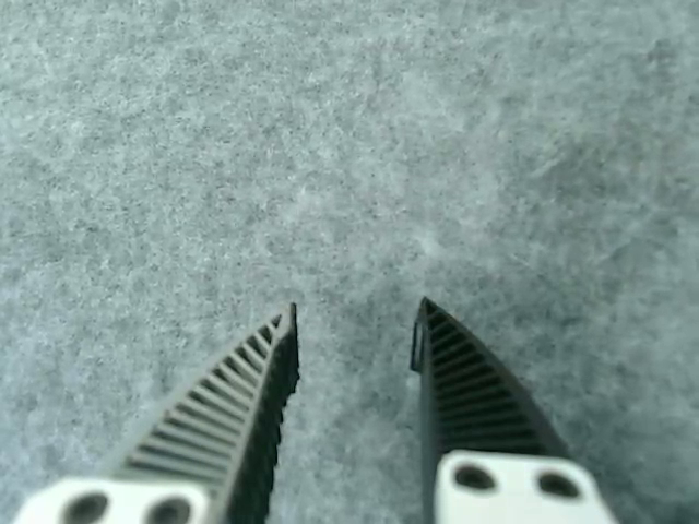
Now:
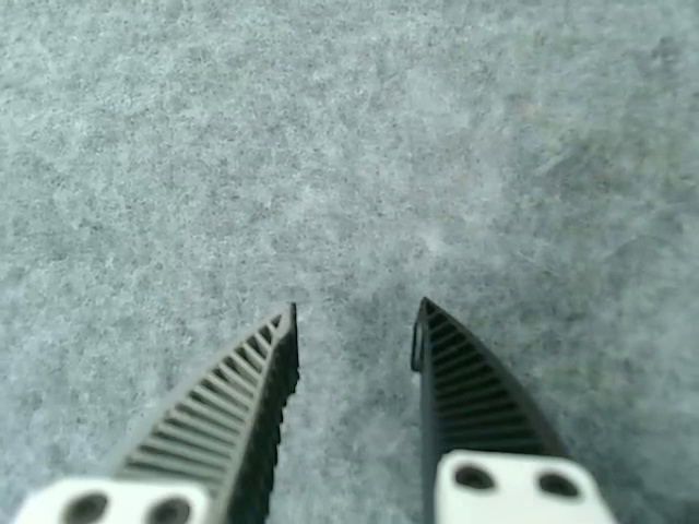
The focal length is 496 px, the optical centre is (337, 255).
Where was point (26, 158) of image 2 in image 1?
[22, 159]
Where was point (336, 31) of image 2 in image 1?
[333, 32]
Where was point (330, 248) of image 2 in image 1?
[325, 250]
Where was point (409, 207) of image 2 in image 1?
[404, 210]
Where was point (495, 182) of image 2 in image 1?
[490, 186]
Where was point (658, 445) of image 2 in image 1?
[651, 449]
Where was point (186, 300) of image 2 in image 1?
[181, 302]
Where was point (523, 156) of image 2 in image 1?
[519, 160]
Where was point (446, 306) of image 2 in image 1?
[443, 307]
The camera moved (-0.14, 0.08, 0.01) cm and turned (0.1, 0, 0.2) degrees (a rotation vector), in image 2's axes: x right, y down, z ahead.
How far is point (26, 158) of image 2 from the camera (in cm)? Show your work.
Match in image 1: (22, 159)
Lens distortion: small
Corrected for the turn = (22, 159) rotated by (-0.1, 0, -0.2) degrees = (22, 161)
Disparity in x = 22 - 26 = -4 px, too small to triangulate
Depth by eye ≈ 16.5 cm
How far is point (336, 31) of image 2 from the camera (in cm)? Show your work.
Match in image 1: (333, 32)
Lens distortion: small
Corrected for the turn = (333, 32) rotated by (-0.1, 0, -0.2) degrees = (332, 33)
Disparity in x = 332 - 336 = -4 px, too small to triangulate
Depth by eye ≈ 15.2 cm
